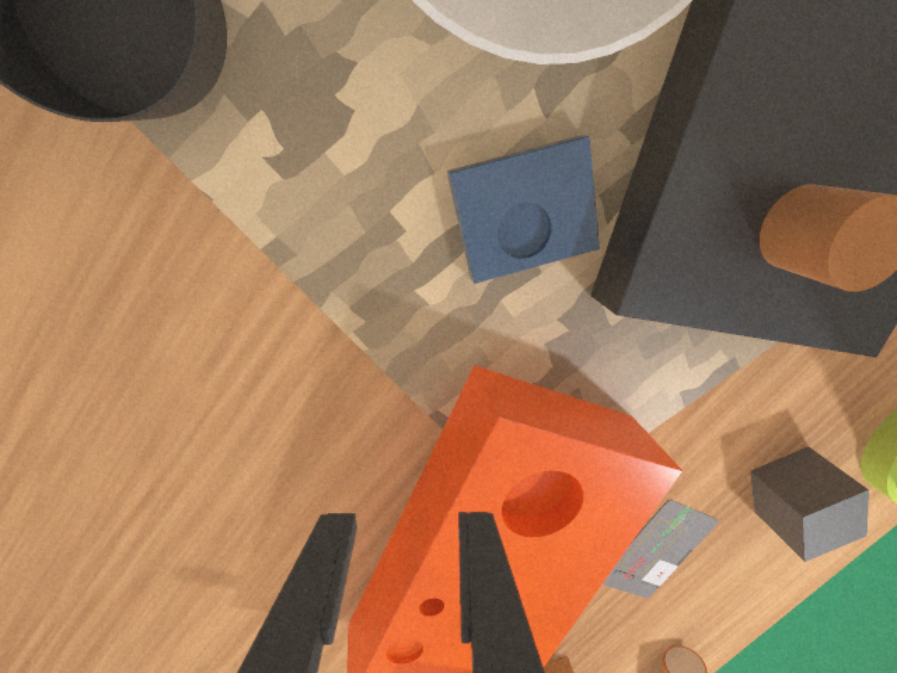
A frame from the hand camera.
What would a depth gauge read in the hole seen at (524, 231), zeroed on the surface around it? About 0.004 m
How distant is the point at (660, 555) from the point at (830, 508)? About 0.114 m
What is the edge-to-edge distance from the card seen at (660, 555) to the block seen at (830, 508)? About 0.029 m
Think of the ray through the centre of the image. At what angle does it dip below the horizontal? About 64°
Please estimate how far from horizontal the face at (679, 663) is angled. About 90°
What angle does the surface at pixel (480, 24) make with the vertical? About 28°
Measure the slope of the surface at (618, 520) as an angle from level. About 0°
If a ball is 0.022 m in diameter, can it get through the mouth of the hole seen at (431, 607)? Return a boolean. False
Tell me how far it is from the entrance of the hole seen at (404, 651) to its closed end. About 0.004 m
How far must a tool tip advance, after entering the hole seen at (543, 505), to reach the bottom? About 0.015 m
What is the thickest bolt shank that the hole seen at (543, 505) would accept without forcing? About 0.043 m
